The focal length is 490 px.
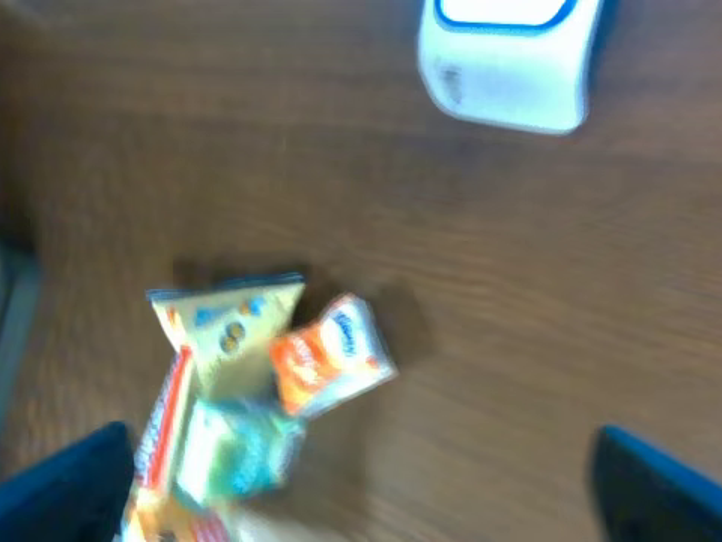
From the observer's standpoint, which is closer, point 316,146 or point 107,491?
point 107,491

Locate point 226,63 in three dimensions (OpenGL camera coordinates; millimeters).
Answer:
(-121, 187, -438)

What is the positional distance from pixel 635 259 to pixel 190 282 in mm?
331

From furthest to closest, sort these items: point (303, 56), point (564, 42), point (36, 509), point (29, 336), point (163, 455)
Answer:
point (29, 336)
point (303, 56)
point (163, 455)
point (564, 42)
point (36, 509)

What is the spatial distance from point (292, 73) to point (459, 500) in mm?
333

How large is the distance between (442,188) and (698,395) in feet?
0.57

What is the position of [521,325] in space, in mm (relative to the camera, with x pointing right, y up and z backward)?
(90, -31, -273)

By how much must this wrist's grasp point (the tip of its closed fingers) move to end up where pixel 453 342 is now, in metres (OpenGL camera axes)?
(0.055, -0.008, -0.196)

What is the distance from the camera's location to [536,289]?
271 millimetres

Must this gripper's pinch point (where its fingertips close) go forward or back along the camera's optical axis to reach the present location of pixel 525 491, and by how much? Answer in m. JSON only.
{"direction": "forward", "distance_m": 0.163}

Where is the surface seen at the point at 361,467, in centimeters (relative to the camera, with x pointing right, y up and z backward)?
(0.1, -12.4, -30.7)

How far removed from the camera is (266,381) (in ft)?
1.13

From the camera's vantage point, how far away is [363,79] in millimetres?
357

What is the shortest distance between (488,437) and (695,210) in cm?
15.9

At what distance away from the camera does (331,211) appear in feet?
1.15

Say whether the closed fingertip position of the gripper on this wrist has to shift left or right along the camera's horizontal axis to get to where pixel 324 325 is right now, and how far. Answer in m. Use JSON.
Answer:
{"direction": "left", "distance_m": 0.022}

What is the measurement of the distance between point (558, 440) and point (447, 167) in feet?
0.56

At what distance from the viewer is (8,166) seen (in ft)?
2.06

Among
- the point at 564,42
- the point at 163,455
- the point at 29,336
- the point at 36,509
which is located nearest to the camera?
the point at 36,509

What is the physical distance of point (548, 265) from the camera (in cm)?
27.0

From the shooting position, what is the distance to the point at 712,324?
22.8 centimetres

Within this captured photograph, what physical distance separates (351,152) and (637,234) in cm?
19.2

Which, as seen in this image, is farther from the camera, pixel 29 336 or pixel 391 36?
pixel 29 336

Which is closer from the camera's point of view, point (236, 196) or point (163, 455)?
point (163, 455)

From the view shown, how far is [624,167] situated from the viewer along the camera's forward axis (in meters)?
0.26

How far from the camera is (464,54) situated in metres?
0.25

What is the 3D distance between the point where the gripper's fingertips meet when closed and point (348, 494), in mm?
240
